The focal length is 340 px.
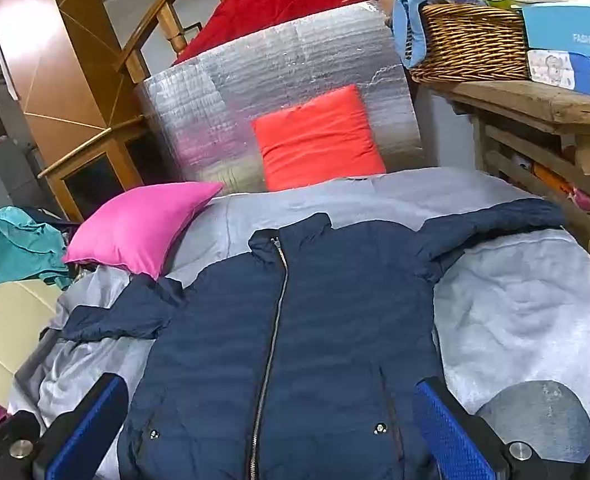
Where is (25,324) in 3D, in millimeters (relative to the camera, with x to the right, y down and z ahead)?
(-761, 221, 732)

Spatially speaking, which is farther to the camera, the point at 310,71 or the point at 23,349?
the point at 310,71

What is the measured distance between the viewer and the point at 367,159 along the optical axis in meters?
1.107

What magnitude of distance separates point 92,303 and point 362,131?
1020mm

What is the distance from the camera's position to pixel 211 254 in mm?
914

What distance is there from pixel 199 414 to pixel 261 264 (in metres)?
0.357

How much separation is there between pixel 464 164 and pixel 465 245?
87.1cm

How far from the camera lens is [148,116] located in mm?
1278

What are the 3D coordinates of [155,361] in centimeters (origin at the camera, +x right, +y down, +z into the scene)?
(-24.3, 21.1, 53.9)

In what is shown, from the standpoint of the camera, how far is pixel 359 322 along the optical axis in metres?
0.474

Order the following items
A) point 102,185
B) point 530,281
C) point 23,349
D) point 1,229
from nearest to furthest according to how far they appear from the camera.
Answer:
1. point 530,281
2. point 23,349
3. point 1,229
4. point 102,185

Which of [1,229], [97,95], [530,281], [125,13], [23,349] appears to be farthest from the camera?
[125,13]

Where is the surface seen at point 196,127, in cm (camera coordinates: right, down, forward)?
(-39.1, -46.3, 130.3)

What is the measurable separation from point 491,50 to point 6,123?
18.899ft

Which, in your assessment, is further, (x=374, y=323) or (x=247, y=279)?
(x=247, y=279)

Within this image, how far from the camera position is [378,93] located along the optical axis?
1.171 metres

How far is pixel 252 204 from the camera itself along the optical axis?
1032 millimetres

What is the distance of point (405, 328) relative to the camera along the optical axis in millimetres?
432

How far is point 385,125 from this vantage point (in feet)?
4.019

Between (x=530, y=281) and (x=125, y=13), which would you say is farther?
(x=125, y=13)

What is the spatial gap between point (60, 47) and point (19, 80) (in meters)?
0.266

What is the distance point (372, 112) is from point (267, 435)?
115.5 cm

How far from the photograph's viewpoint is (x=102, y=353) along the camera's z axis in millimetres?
637
